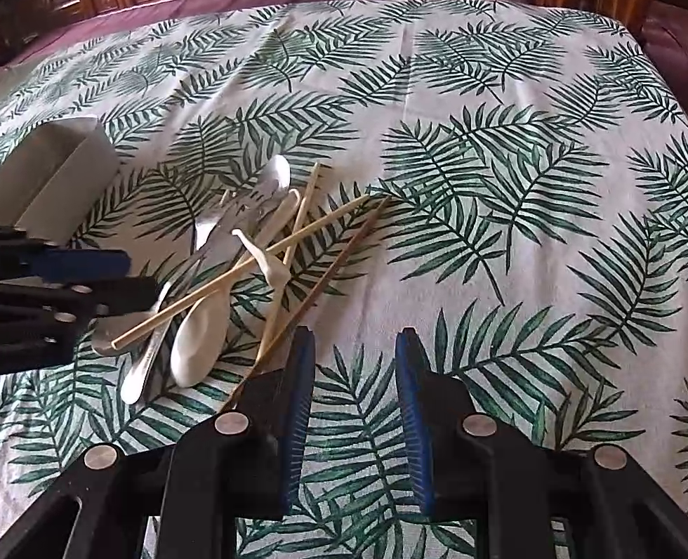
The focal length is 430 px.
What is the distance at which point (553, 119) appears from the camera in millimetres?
331

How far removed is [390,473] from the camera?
0.635ft

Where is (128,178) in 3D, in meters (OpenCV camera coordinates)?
(-0.202, -0.090, 0.360)

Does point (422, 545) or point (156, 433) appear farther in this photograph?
point (156, 433)

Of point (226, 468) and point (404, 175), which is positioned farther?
point (404, 175)

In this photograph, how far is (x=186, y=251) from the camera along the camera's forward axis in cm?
29.5

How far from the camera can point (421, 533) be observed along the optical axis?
0.17m

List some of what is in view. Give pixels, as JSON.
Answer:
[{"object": "tray", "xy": [42, 177]}]

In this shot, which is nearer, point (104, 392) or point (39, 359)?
point (39, 359)

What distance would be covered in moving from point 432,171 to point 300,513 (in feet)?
0.80

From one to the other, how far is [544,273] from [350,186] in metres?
0.15

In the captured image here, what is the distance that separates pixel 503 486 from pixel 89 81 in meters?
0.72

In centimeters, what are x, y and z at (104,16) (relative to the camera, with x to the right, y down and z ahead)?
(-90.0, -94.1, 120.0)

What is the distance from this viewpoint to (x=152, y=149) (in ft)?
1.25

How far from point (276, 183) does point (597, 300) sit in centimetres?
23.1

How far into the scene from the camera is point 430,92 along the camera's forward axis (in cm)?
37.2

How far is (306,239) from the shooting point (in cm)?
28.6

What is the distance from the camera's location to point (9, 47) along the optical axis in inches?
48.92
